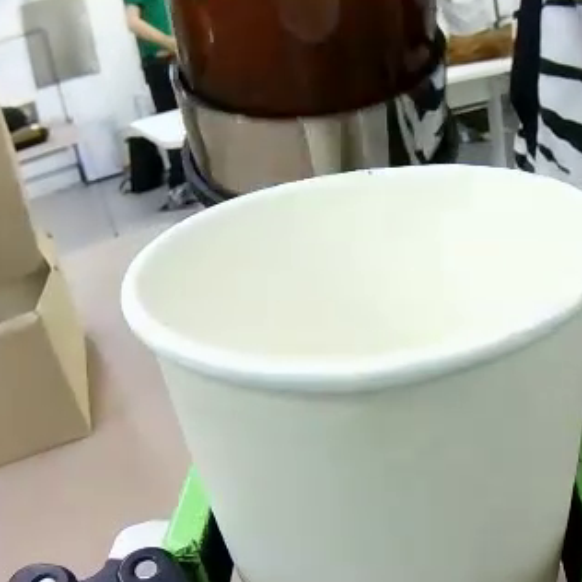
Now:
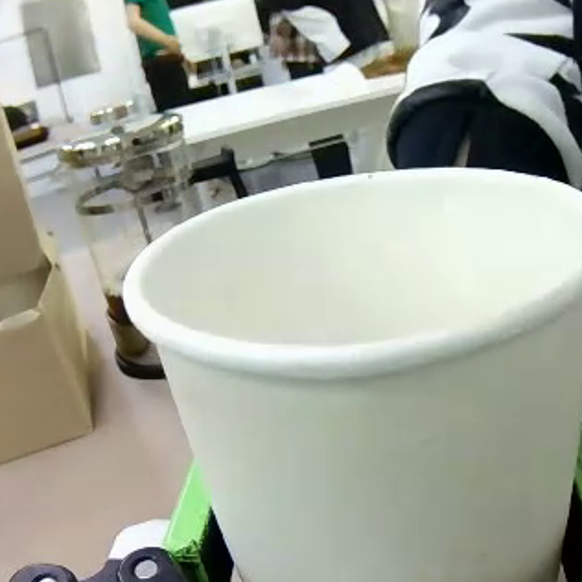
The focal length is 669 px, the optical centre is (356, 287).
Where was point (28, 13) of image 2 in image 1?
[27, 14]
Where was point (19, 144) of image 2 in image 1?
[18, 146]
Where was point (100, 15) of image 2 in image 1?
[100, 16]
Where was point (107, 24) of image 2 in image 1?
[107, 25]
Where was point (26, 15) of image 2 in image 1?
[25, 16]
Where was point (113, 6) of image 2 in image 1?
[113, 7]
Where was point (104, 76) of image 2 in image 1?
[103, 77]
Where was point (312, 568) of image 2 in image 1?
[308, 576]
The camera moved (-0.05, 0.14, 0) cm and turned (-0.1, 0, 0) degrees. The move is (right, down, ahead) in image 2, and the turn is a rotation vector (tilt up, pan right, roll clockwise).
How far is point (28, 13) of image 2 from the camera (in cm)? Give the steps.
Same point in image 1: (27, 14)
Lens distortion: too large to triangulate
Depth ≈ 528.7 cm
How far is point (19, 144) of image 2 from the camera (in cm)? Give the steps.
Same point in image 1: (18, 146)
Lens distortion: too large to triangulate
Depth ≈ 181.3 cm
